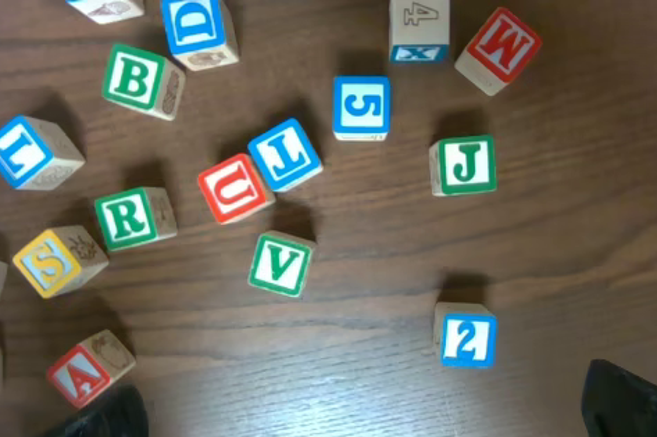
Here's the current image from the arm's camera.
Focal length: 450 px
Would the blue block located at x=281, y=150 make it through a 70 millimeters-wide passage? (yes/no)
Yes

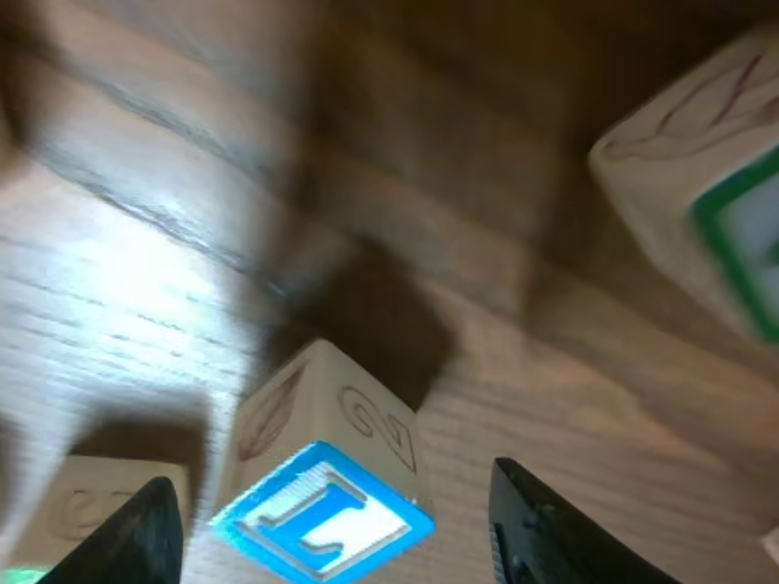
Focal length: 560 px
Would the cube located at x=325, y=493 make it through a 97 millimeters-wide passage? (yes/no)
Yes

